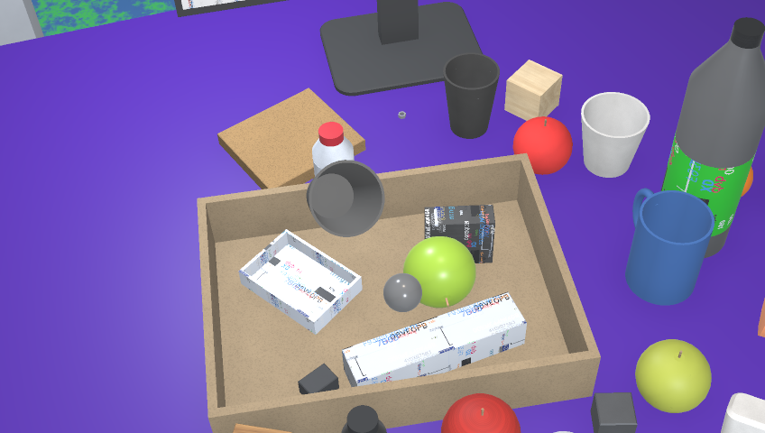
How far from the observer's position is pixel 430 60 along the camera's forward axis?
4.773ft

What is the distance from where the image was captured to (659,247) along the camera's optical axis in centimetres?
110.1

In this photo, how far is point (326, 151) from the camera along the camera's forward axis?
1226 millimetres

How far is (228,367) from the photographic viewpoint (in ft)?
3.70

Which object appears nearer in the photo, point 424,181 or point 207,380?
point 207,380

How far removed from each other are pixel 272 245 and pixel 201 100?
31.7cm

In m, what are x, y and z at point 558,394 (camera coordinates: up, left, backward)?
(-0.189, -0.187, -1.078)

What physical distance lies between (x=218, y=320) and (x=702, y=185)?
0.56 metres

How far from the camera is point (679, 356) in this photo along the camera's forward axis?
1.03m

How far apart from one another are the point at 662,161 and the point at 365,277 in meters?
0.43

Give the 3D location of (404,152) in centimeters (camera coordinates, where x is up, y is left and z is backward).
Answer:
(8.6, -2.9, -134.8)

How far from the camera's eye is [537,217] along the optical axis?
1.19 m

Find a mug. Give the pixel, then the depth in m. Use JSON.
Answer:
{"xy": [663, 260], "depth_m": 1.112}

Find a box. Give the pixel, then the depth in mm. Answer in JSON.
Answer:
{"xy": [465, 227], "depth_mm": 1164}

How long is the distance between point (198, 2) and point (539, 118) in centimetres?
47.5

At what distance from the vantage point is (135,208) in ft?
4.25

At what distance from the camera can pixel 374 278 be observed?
1.20m

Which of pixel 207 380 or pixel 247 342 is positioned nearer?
pixel 207 380

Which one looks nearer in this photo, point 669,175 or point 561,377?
point 561,377
